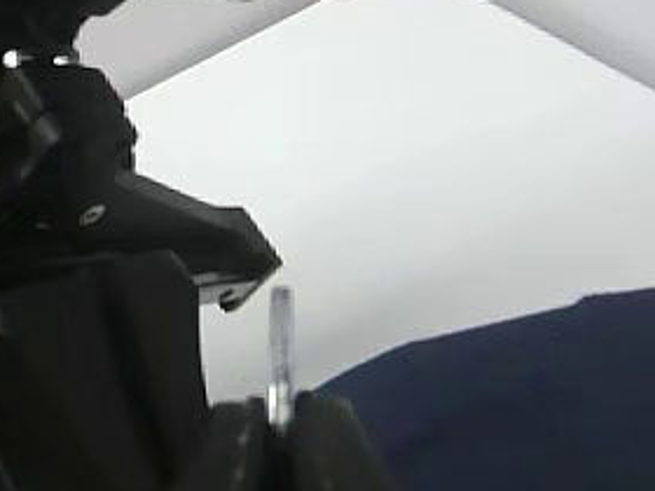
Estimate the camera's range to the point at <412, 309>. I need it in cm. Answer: 56 cm from the camera.
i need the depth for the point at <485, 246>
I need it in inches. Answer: Depth: 23 in.
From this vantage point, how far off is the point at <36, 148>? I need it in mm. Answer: It's roughly 214 mm from the lens.
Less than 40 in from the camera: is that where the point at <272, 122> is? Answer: Yep
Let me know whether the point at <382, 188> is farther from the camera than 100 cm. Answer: Nope
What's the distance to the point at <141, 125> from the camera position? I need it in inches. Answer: Its depth is about 30 in.
